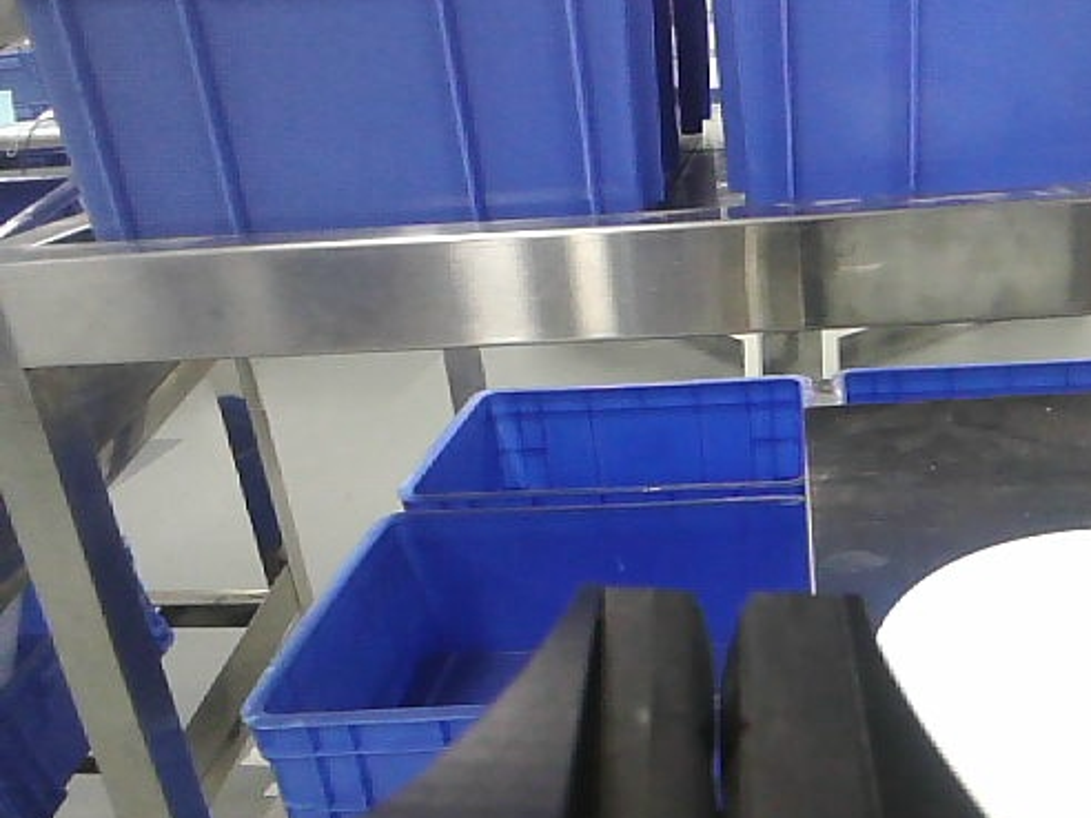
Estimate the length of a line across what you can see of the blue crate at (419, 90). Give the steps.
Physical size ≈ 32.1 cm
Endpoints: (49, 90), (661, 90)
Size in pixels = 661 − 49 = 612 px
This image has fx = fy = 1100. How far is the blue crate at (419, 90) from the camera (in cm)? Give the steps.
Depth = focal length × physical size / size in pixels = 1100 × 32.1 / 612 = 57.7 cm
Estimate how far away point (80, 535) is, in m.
0.662
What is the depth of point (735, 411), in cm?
132.5
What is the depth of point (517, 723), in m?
0.089
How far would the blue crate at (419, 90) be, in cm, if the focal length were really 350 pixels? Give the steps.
Depth = focal length × physical size / size in pixels = 350 × 32.1 / 612 = 18.4 cm
